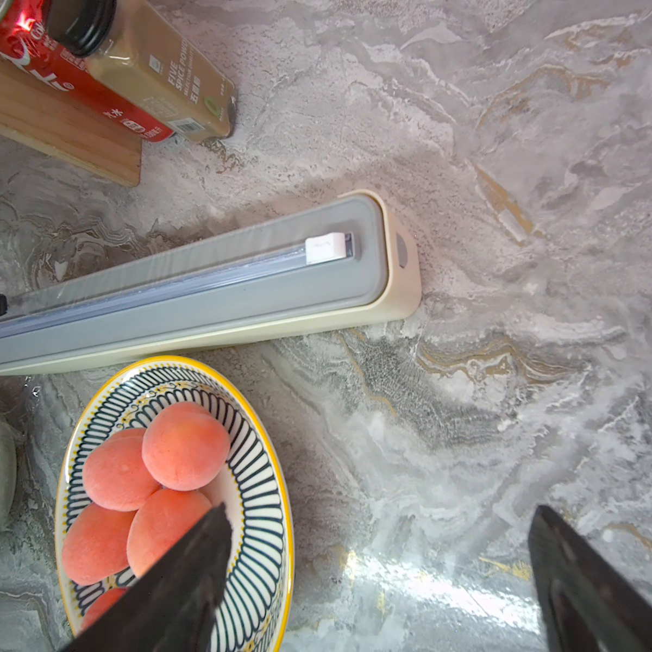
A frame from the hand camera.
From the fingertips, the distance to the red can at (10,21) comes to 0.310 metres.
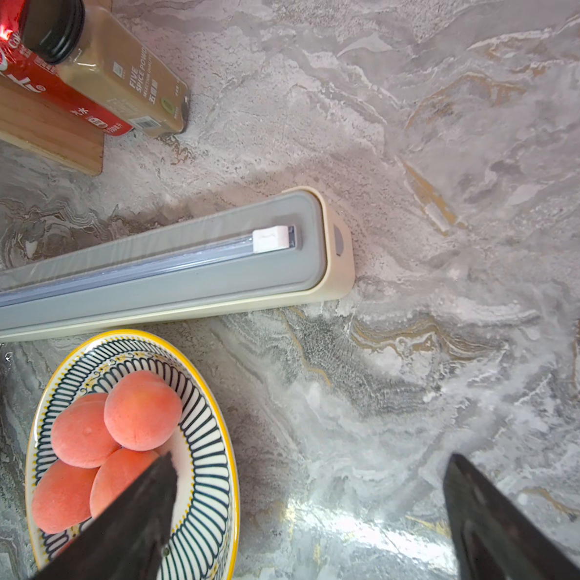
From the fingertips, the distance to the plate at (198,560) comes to 0.200 metres.
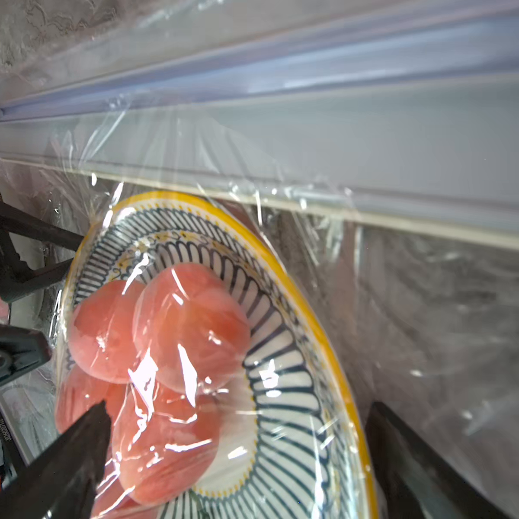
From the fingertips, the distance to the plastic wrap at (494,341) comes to 0.083 metres.
